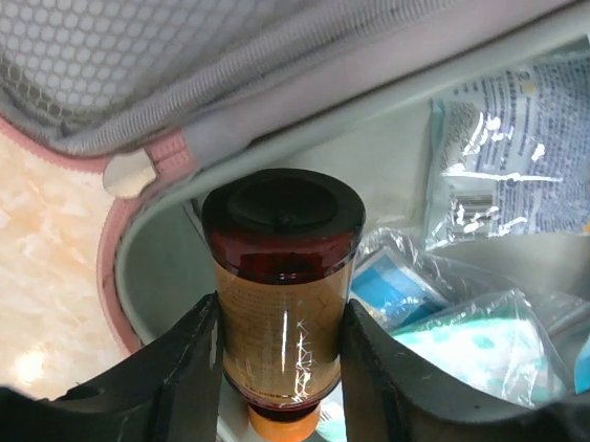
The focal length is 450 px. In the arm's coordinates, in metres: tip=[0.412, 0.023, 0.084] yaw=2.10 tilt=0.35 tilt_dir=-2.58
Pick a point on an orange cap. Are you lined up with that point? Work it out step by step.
Orange cap: at (283, 434)
Where the gripper would land: (279, 310)
Offset right in the image ≈ 0.002 m
Offset up in the image ≈ -0.035 m
Image right, in the arm's axes = (cos(yaw), sin(yaw)) = (cos(2.10), sin(2.10)) = (-0.505, 0.863)
Image up, in the arm's axes = (-sin(yaw), cos(yaw)) = (-0.863, -0.505)
Move = offset right · image right + offset up · image up = 0.002 · (-0.505, 0.863) + (-0.035) · (-0.863, -0.505) = (0.029, 0.019) m
Goal = tip + move = (0.412, 0.023) + (0.029, 0.019) = (0.441, 0.042) m
Length of the move = √(0.029² + 0.019²) = 0.035 m
Lined up (within 0.02 m)? 0.035 ≥ 0.02, so no
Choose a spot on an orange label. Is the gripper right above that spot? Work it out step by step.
Orange label: at (280, 316)
Where the gripper would land: (279, 310)
Offset right in the image ≈ 0.001 m
Offset up in the image ≈ 0.019 m
Image right, in the arm's axes = (cos(yaw), sin(yaw)) = (cos(2.10), sin(2.10)) = (-0.505, 0.863)
Image up, in the arm's axes = (-sin(yaw), cos(yaw)) = (-0.863, -0.505)
Move = offset right · image right + offset up · image up = 0.001 · (-0.505, 0.863) + 0.019 · (-0.863, -0.505) = (-0.017, -0.009) m
Goal = tip + move = (0.412, 0.023) + (-0.017, -0.009) = (0.395, 0.014) m
Length of the move = √((-0.017)² + (-0.009)²) = 0.019 m
Lined up (within 0.02 m)? 0.019 < 0.02, so yes
